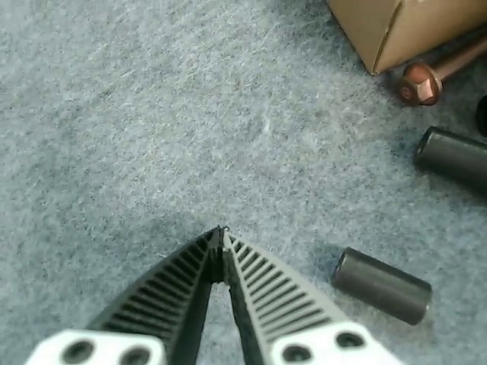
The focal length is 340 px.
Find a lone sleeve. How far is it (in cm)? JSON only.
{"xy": [382, 286], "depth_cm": 13.2}
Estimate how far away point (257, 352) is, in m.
0.08
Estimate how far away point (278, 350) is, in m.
0.07
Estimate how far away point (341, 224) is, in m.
0.15
